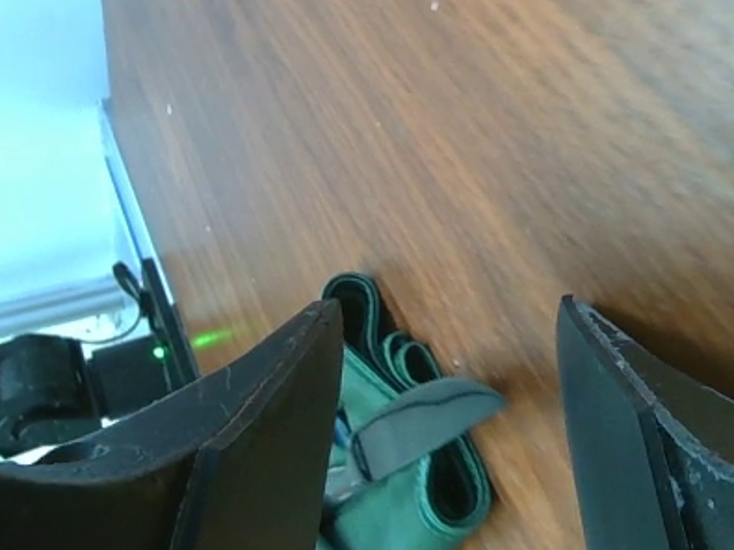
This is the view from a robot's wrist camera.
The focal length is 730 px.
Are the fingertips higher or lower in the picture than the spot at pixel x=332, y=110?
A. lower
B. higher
A.
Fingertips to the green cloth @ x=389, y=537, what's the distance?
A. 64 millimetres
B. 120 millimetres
B.
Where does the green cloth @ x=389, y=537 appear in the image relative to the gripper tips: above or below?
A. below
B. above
A.
